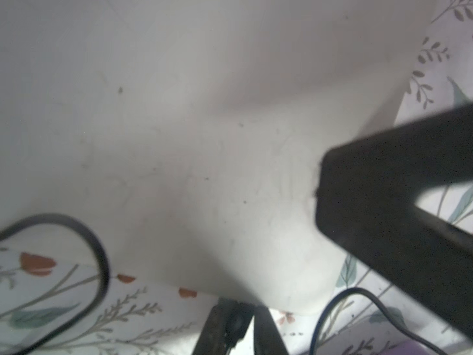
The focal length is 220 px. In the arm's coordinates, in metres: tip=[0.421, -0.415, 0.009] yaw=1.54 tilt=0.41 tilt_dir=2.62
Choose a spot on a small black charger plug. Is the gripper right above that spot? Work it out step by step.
Small black charger plug: pixel (235, 322)
Where the gripper would land: (245, 316)
Offset right in the picture ≈ -0.006 m
Offset up in the picture ≈ 0.004 m
Picture right, in the arm's axes = (cos(yaw), sin(yaw)) = (cos(1.54), sin(1.54)) = (0.031, 1.000)
Picture up, in the arm's axes = (-sin(yaw), cos(yaw)) = (-1.000, 0.031)
Move = offset right * picture right + offset up * picture up = -0.006 * (0.031, 1.000) + 0.004 * (-1.000, 0.031) = (-0.004, -0.006) m
Target = tip + move = (0.421, -0.415) + (-0.004, -0.006) = (0.417, -0.421) m
Distance to move = sqrt((-0.004)^2 + (-0.006)^2) = 0.007 m
Lined up (within 0.02 m)? 0.007 < 0.02, so yes
